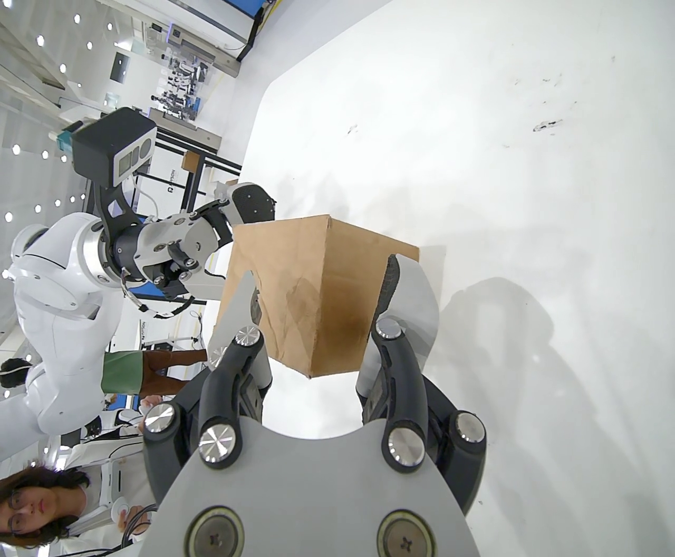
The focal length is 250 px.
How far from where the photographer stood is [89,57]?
3.44 m

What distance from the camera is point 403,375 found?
70 millimetres

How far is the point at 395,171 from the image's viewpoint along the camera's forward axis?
0.652 feet

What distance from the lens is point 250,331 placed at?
89mm

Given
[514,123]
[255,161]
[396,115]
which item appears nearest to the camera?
[514,123]

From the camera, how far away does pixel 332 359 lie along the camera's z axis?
0.385ft

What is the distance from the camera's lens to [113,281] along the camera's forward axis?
24.3 cm

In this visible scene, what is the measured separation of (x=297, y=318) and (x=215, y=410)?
6.0 cm

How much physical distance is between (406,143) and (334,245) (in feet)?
0.43

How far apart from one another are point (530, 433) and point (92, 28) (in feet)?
19.21

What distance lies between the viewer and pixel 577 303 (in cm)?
10.0

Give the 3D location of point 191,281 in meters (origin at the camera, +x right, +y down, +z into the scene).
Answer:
(-0.102, 0.009, 0.194)

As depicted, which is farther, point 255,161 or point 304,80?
point 255,161

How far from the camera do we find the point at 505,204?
0.13 metres

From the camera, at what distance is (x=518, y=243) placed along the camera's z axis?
122 mm

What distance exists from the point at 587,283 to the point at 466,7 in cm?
20.7

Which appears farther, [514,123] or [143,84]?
[143,84]

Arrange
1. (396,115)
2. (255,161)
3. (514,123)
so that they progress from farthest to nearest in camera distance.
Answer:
(255,161)
(396,115)
(514,123)

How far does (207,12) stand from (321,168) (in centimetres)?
409.4

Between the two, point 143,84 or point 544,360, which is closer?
point 544,360

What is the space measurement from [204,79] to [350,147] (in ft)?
16.10

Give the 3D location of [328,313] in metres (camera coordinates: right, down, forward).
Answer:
(0.002, 0.020, 0.115)

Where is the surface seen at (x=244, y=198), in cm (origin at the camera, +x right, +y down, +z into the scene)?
(-8.0, -7.1, 25.4)
